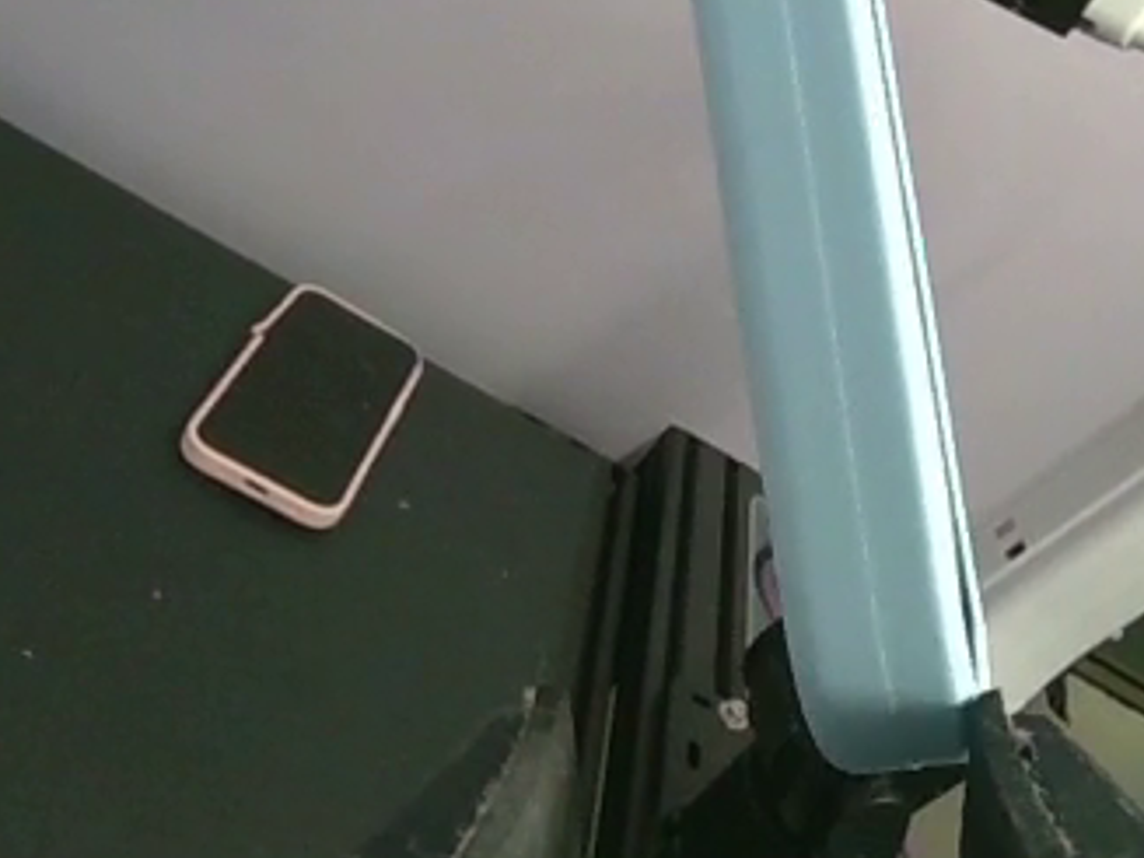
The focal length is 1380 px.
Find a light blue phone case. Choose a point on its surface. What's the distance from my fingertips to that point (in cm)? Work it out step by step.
Where the fingertips would meet: pixel (773, 779), depth ≈ 9.6 cm
Light blue phone case: pixel (809, 145), depth ≈ 9.0 cm
Ahead = object depth − fingertip depth = 9.0 − 9.6 = -0.6 cm
Right of the fingertips ≈ 0.2 cm
Down from the fingertips ≈ -4.3 cm
Distance = √(ahead² + right² + down²) = √((-0.6)² + 0.2² + (-4.3)²) = 4.3 cm
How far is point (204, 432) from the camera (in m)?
0.58
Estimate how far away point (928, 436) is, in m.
0.09
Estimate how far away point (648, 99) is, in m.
0.74
